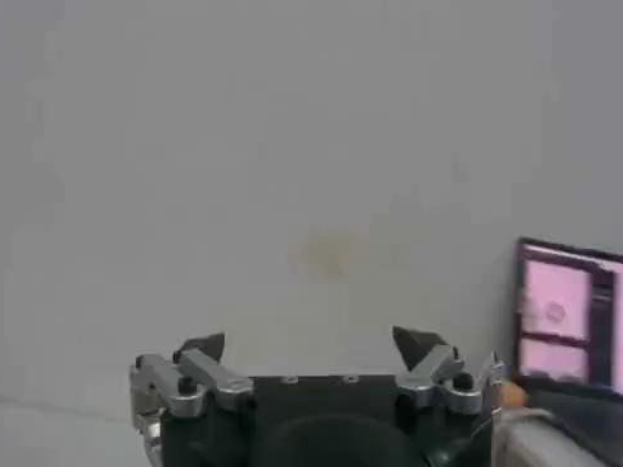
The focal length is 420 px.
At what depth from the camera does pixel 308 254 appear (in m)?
0.662

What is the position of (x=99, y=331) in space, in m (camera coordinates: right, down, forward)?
(-0.332, 0.154, 0.627)

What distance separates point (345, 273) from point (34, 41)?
0.600 metres

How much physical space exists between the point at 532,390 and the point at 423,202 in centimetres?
32.8

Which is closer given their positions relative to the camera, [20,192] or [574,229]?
[20,192]

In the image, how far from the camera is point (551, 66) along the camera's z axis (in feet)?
2.317

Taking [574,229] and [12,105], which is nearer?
[12,105]

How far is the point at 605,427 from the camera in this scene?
22.10 inches

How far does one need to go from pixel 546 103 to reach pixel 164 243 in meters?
0.667

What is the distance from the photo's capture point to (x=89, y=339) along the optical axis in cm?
62.6

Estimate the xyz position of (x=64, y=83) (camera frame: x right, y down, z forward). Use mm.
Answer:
(-381, -231, 615)

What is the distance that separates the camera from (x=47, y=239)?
61.9 centimetres

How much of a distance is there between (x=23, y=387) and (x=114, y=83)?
19.50 inches

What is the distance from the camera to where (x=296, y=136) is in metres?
0.656

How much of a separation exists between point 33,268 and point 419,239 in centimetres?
61.3

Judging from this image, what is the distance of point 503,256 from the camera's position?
70.3 cm

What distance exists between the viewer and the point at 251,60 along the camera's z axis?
2.115 feet

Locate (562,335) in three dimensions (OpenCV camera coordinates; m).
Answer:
(0.405, 0.165, 0.680)

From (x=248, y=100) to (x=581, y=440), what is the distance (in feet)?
2.095

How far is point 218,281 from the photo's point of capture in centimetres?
64.6
